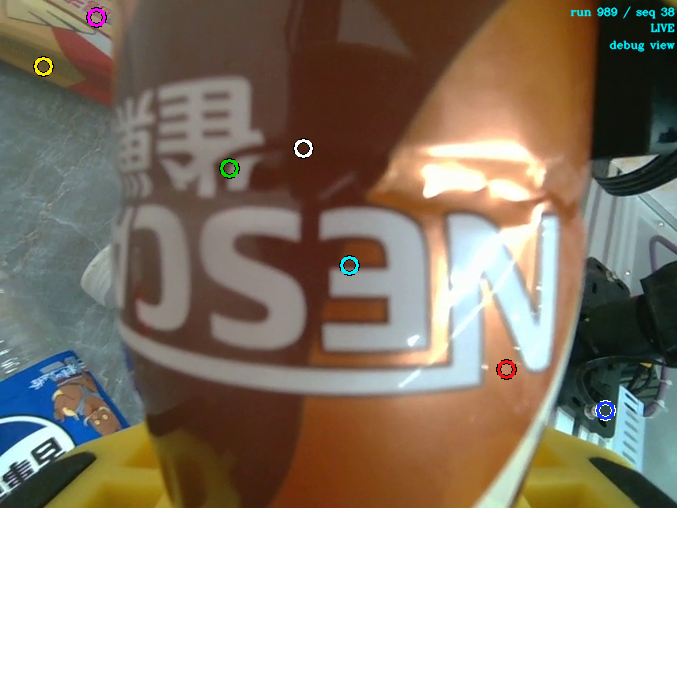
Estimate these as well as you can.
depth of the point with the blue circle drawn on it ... 40.8cm
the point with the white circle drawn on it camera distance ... 5.5cm
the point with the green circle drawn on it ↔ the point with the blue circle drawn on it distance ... 48.1cm
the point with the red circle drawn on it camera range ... 6.0cm
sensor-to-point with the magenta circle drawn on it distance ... 26.7cm
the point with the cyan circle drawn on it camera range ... 5.4cm
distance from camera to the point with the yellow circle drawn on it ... 27.8cm
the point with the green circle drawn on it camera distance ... 5.7cm
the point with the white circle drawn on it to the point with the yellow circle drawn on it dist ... 31.6cm
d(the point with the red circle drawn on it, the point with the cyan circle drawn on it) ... 2.8cm
